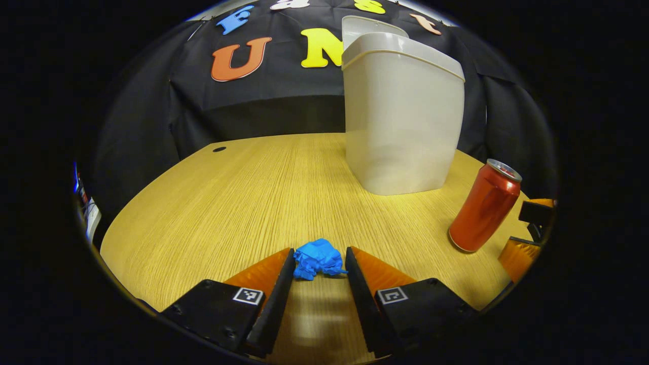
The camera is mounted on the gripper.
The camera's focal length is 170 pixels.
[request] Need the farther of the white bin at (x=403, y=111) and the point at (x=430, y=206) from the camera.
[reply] the point at (x=430, y=206)
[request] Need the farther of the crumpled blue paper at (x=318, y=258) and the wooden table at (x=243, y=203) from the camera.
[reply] the wooden table
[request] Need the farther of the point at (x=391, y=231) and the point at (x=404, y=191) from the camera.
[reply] the point at (x=404, y=191)
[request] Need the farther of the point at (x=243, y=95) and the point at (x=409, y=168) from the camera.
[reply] the point at (x=243, y=95)
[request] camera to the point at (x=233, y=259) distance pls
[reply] 0.131 meters
